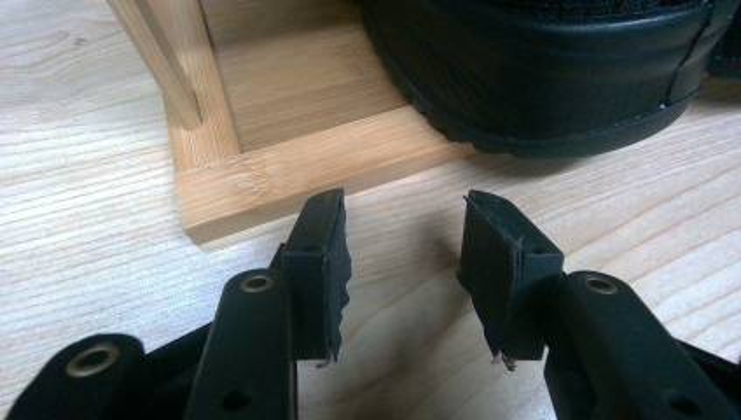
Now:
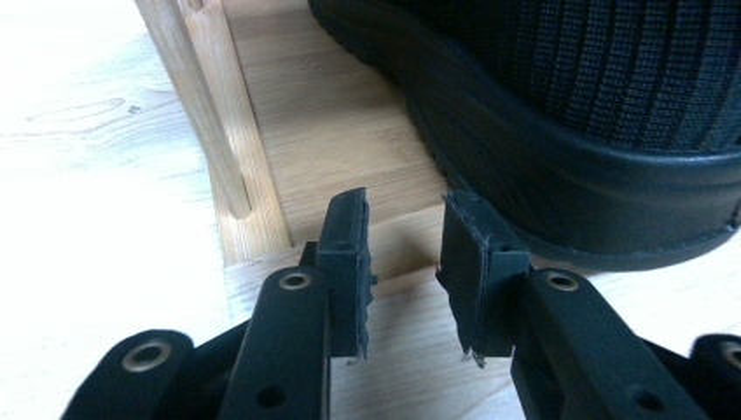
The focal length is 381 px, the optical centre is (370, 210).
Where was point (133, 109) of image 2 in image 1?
[79, 41]
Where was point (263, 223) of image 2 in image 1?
[214, 133]
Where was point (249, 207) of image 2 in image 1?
[200, 119]
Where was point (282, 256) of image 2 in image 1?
[231, 161]
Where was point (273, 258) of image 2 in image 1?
[222, 163]
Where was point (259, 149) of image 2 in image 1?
[210, 67]
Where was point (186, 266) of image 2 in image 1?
[141, 183]
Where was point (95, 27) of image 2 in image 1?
out of view
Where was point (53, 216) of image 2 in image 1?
[1, 145]
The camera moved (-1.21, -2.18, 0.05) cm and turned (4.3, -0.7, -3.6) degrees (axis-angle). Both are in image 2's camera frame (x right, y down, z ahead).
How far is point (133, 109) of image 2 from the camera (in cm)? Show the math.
Same point in image 1: (79, 41)
Lens distortion: small
With the camera's turn undone = (79, 41) rotated by (-4.3, 0.7, 3.6) degrees = (105, 59)
Shift in y = 59 - 109 = -50 px
Pixels from centre = 59 - 210 = -151 px
Depth = (focal length * move down - pixels from centre * move ahead) / shift = (381 * (-2.18) - (-151) * 0.05) / (-50) = (-830.58 - (-7.55)) / (-50) = -823.03 / (-50) = 16.5 cm
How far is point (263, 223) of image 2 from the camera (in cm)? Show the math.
Same point in image 1: (214, 133)
Lens distortion: small
With the camera's turn undone = (214, 133) rotated by (-4.3, 0.7, 3.6) degrees = (226, 153)
Shift in y = 153 - 223 = -70 px
Pixels from centre = 153 - 210 = -57 px
Depth = (focal length * move down - pixels from centre * move ahead) / shift = (381 * (-2.18) - (-57) * 0.05) / (-70) = (-830.58 - (-2.85)) / (-70) = -827.73 / (-70) = 11.8 cm
